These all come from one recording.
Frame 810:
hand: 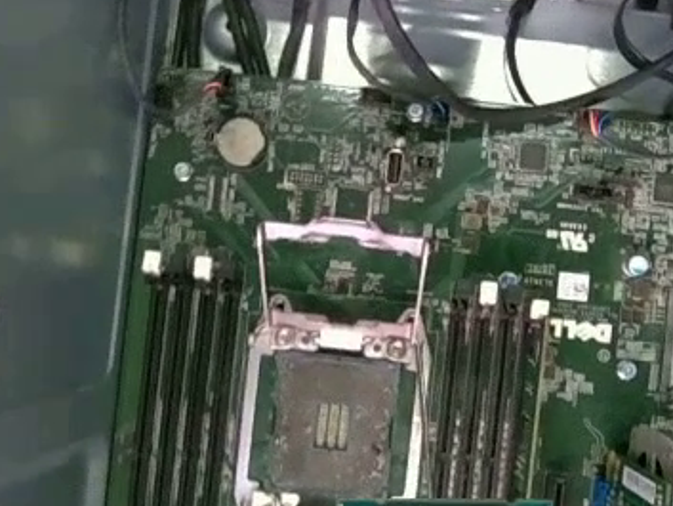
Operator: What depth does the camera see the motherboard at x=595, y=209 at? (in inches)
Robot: approx. 12.5 in
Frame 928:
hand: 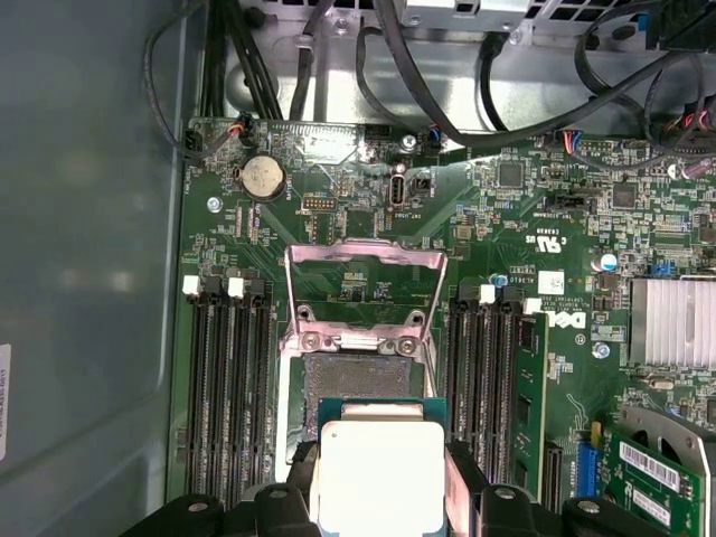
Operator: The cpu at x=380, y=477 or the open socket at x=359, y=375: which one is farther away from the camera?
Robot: the open socket
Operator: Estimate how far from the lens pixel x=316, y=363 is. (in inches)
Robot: approx. 8.5 in
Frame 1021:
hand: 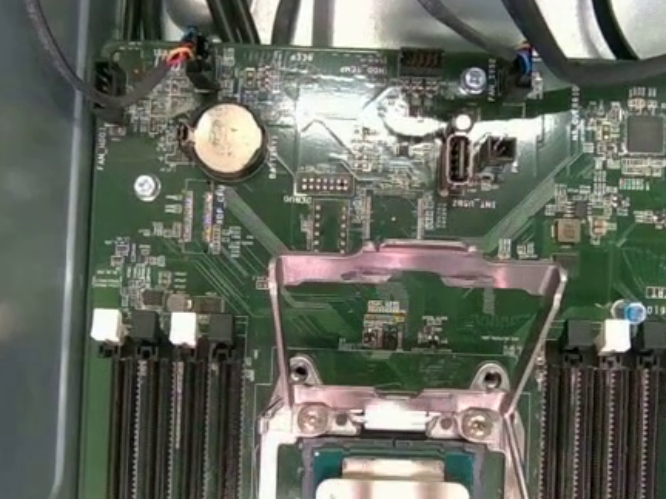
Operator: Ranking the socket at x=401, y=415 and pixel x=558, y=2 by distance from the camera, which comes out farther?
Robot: pixel x=558, y=2
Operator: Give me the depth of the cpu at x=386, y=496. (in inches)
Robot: approx. 6.5 in
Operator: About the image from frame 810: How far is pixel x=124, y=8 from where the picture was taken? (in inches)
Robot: approx. 11.7 in
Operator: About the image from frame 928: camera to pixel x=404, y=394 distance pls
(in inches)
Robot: approx. 8.6 in
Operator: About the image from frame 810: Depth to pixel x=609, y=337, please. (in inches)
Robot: approx. 12.3 in
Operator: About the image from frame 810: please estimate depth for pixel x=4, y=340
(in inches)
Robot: approx. 9.1 in
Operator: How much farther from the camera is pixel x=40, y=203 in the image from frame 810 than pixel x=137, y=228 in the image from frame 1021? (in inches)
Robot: 2.5 in
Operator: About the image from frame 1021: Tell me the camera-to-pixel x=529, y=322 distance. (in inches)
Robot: approx. 7.0 in
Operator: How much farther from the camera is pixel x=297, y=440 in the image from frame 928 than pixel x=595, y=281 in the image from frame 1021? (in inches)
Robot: 1.6 in
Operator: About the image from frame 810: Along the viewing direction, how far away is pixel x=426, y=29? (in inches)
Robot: approx. 13.5 in
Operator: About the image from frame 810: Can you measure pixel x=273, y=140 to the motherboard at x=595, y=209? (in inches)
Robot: approx. 5.5 in
